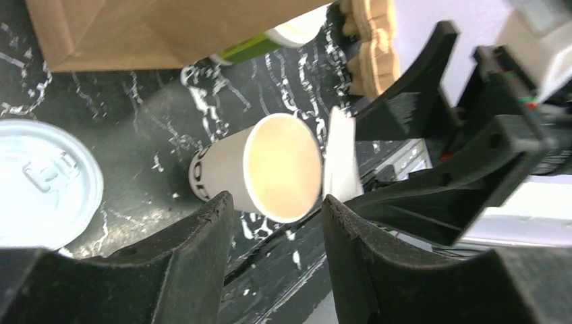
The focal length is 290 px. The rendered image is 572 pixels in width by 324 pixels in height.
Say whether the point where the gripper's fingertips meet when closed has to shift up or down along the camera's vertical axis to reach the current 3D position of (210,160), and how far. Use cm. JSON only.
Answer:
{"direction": "up", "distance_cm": 2.2}

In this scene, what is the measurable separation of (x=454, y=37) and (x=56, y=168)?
0.304m

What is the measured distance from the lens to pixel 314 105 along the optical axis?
1.483ft

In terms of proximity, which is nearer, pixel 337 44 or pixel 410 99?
pixel 410 99

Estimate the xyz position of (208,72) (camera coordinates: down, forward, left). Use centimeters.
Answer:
(-10.2, 32.1, 7.9)

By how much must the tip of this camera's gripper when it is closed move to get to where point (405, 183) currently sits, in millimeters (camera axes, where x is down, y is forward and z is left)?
(-6, 34, -81)

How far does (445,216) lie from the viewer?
188mm

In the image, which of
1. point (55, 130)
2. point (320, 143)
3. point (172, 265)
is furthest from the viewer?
point (320, 143)

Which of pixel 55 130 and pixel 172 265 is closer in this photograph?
pixel 172 265

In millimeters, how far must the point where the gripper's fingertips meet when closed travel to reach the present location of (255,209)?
74

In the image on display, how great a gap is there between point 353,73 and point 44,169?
0.467 m

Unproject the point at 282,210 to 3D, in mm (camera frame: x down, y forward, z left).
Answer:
(36, 231, -2)

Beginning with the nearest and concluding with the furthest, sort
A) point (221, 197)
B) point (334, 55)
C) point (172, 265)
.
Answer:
point (172, 265) < point (221, 197) < point (334, 55)

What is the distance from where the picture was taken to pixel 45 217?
207 mm

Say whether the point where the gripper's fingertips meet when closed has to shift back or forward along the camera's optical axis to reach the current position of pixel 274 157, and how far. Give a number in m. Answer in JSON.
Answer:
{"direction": "forward", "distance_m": 0.085}

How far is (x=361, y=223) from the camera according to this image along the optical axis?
100 mm

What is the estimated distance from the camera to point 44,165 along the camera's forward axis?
0.697 ft

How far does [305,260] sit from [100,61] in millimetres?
335

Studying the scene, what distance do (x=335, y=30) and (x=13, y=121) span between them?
0.466m

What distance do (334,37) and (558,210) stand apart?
1.347 ft

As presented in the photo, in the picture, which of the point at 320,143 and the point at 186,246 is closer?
the point at 186,246

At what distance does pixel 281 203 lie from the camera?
23.2cm

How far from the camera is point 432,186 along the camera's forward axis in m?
0.170

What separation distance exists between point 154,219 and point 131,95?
0.114m

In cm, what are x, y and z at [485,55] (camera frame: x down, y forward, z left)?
(-6.9, 18.3, -13.0)

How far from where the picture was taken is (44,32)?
202 mm

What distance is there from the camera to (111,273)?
0.044m
